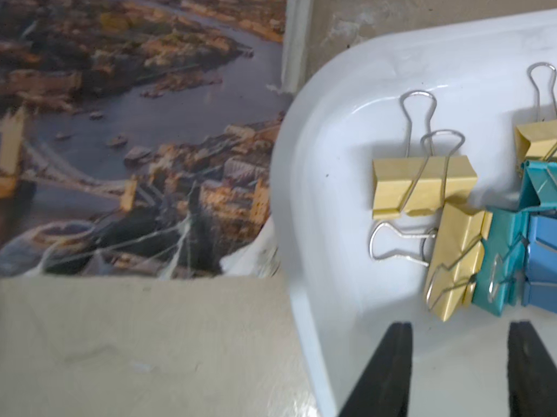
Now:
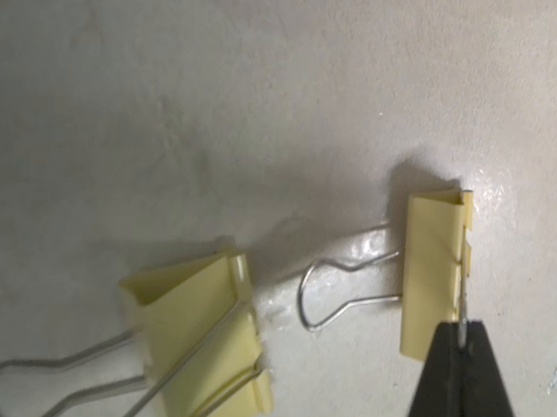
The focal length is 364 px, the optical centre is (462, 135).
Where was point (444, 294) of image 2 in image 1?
out of view
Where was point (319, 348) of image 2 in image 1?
out of view
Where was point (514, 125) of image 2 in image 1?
out of view
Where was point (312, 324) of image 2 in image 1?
out of view
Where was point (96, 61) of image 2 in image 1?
out of view
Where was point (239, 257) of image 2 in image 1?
out of view
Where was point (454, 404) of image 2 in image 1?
on the gripper
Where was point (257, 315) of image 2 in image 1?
out of view
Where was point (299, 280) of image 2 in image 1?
out of view
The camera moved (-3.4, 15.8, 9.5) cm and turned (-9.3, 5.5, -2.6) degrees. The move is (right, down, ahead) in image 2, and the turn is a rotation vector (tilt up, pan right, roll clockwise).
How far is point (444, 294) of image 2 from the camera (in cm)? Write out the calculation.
In image 1: out of view, so can't triangulate
Depth by eye ≈ 12.1 cm
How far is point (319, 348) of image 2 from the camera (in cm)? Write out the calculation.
In image 1: out of view, so can't triangulate
Depth by eye ≈ 12.2 cm
